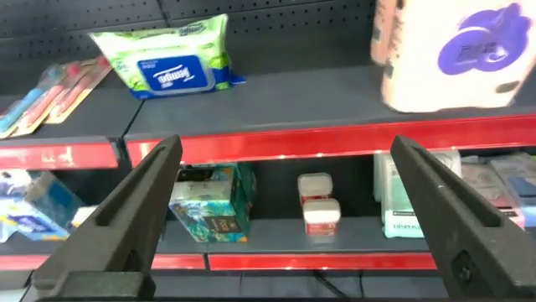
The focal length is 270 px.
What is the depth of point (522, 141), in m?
0.34
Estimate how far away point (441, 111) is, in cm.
33.2
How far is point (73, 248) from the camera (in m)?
0.07
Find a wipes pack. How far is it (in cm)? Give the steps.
Position in the image: (167, 54)
Edge pixels: (162, 28), (171, 95)
Size in the image = sqrt((171 - 162)^2 + (95 - 28)^2) = 68 px
Real size ≈ 9.7 cm
Distance = focal length * real size / size in the image = 270 * 9.7 / 68 = 38.5 cm
